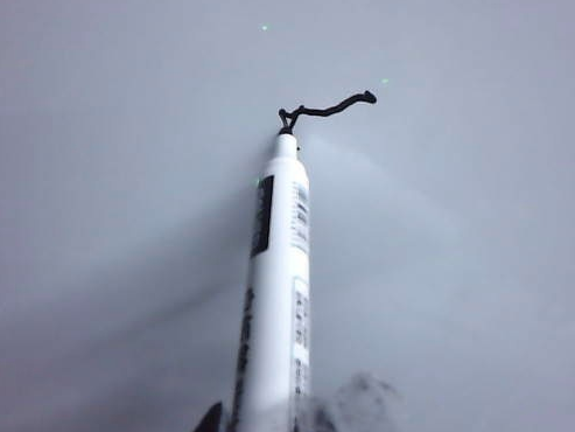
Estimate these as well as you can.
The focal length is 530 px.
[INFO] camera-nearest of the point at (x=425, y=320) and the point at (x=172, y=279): point at (x=425, y=320)
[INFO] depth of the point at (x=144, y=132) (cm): 19
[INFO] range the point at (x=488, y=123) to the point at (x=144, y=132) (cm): 12
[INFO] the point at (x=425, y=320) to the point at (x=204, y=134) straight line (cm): 10
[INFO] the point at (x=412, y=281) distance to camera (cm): 16
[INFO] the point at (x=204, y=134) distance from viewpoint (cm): 18
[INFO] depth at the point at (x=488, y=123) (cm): 15
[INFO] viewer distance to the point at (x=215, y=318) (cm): 20
